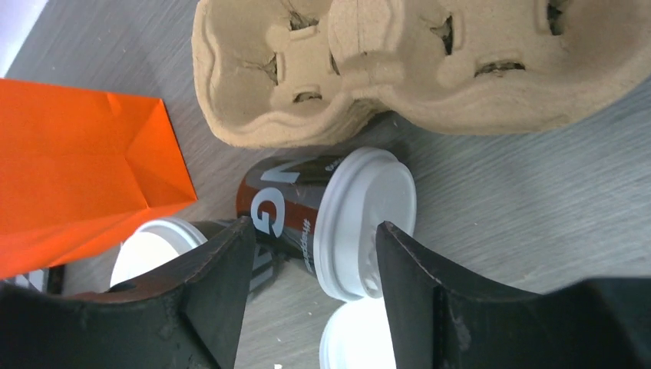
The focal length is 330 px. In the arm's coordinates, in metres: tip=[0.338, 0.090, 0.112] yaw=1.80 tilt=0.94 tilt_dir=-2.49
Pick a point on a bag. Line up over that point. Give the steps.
Bag: at (77, 169)
Going straight down, the gripper lands at: (324, 225)
Gap right in the picture ≈ -0.205 m
Gap up in the picture ≈ 0.028 m
Picture right, in the arm's axes = (cos(yaw), sin(yaw)) = (cos(1.80), sin(1.80)) = (-0.227, 0.974)
Picture up, in the arm's axes = (-sin(yaw), cos(yaw)) = (-0.974, -0.227)
Move = gap right × picture right + gap up × picture up = -0.205 × (-0.227, 0.974) + 0.028 × (-0.974, -0.227) = (0.019, -0.206) m
Target = tip + move = (0.338, 0.090) + (0.019, -0.206) = (0.357, -0.116) m
Length of the move = √(0.019² + (-0.206)²) = 0.207 m
Lined up before moving (within 0.02 m)? 0.207 ≥ 0.02, so no
